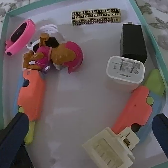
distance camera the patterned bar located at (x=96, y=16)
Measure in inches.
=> 8.9 in
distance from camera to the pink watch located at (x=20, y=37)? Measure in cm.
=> 20.5 cm
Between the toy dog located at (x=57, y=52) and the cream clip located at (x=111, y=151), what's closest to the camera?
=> the cream clip
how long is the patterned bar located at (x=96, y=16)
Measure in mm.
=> 80 mm
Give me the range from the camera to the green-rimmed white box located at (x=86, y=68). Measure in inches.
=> 8.2 in
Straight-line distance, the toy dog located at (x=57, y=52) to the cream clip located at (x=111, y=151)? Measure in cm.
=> 13.3 cm
